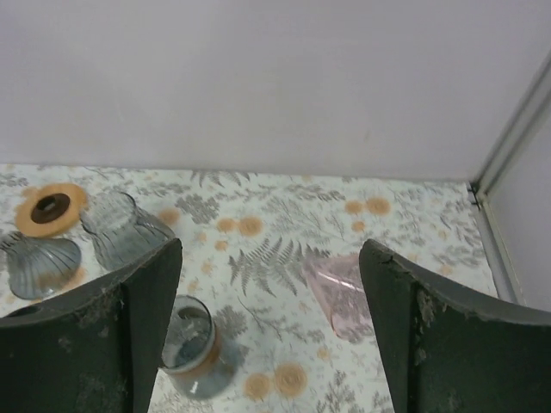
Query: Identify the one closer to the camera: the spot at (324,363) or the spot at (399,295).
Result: The spot at (399,295)
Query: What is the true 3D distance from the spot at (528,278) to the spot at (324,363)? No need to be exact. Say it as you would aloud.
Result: Thirty-two centimetres
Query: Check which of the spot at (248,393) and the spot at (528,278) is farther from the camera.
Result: The spot at (528,278)
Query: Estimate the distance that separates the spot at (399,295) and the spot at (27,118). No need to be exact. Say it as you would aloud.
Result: Seventy-two centimetres
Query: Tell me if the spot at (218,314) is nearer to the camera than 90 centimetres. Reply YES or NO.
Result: YES
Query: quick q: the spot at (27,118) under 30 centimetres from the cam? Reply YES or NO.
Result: NO
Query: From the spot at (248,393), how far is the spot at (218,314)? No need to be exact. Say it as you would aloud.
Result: Eleven centimetres
